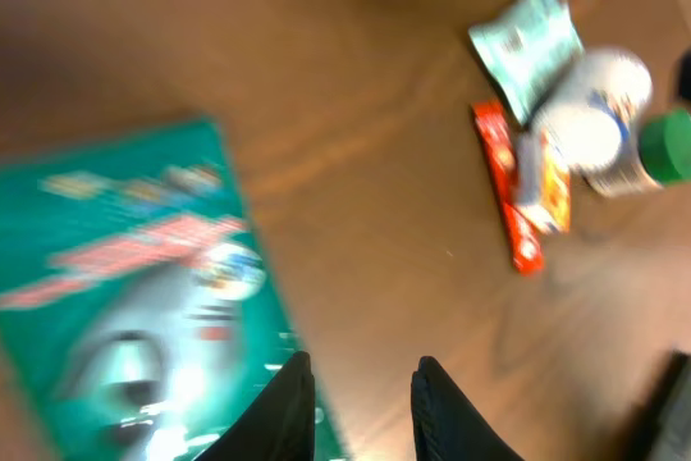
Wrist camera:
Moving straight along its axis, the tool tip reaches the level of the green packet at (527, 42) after 0.337 m.
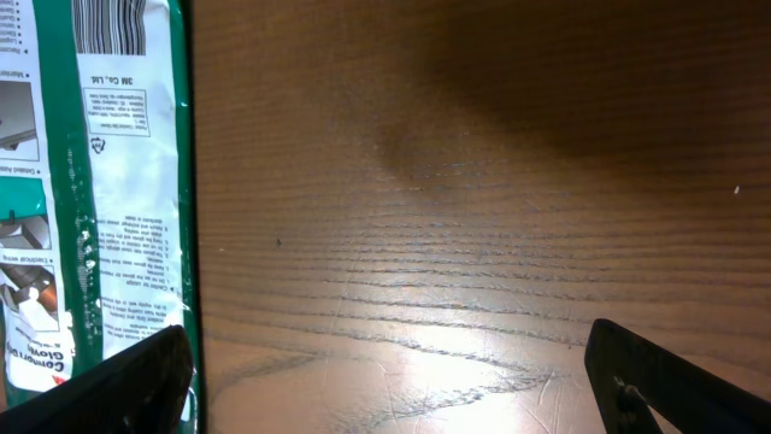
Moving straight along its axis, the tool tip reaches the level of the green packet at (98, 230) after 0.110 m.
